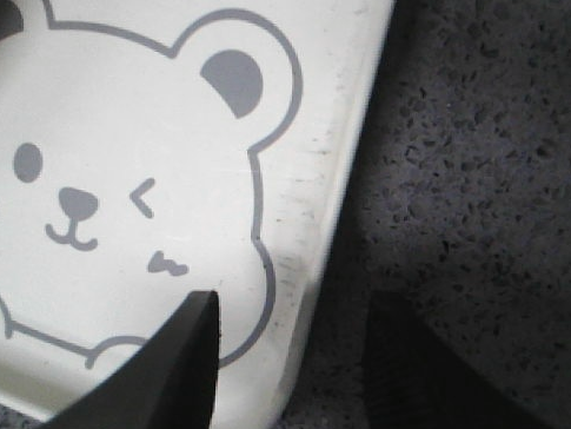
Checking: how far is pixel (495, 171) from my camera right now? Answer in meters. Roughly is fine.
0.13 meters
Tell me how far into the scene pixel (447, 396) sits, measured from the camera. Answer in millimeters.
79 millimeters
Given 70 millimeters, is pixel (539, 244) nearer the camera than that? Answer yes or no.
no
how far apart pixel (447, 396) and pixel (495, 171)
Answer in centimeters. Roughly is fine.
6 centimeters
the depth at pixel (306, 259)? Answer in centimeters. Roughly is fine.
14 centimeters
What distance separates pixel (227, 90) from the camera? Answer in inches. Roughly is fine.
6 inches
